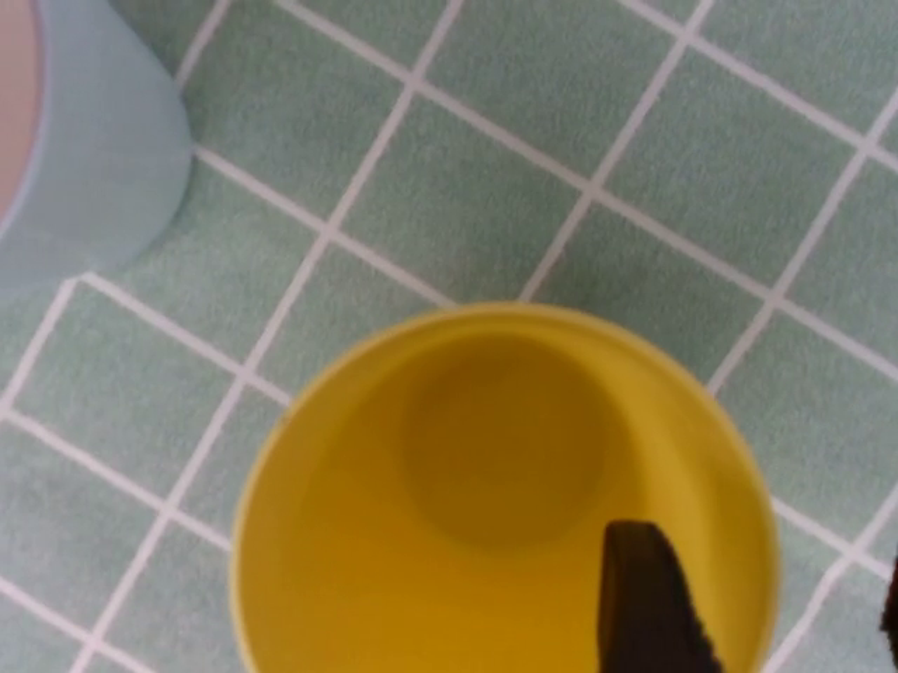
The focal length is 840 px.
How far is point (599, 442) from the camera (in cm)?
20.8
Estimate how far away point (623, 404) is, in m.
0.199
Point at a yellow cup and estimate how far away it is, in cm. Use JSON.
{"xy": [477, 463], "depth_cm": 21.1}
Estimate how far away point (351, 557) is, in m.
0.168
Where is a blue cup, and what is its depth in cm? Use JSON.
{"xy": [100, 156], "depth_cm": 14.8}
